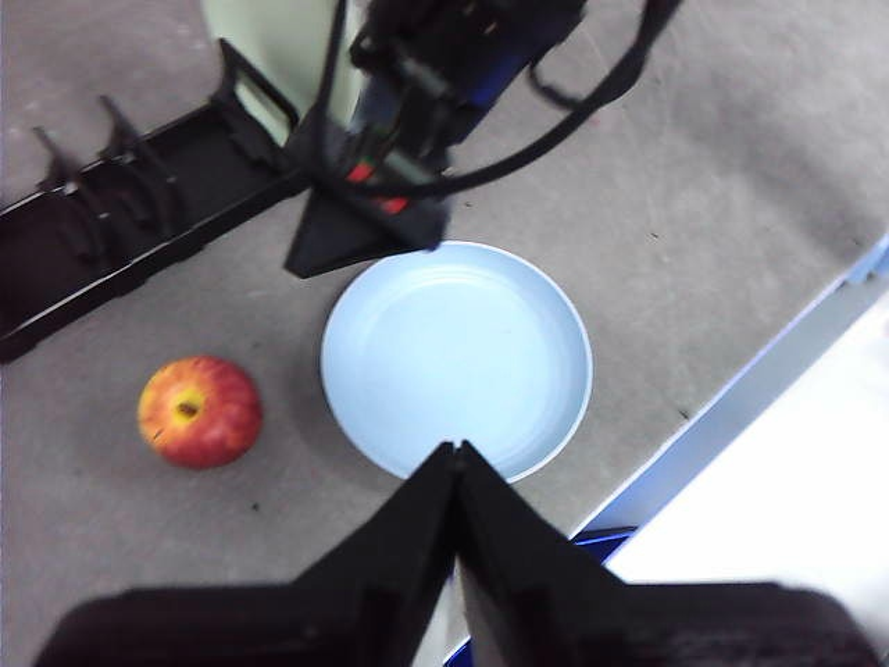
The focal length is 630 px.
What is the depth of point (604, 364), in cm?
49.3
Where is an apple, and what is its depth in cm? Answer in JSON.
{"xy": [199, 403], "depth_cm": 39.9}
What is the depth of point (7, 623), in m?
0.390
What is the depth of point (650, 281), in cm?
52.9
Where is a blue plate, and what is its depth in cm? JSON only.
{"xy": [454, 343], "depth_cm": 48.9}
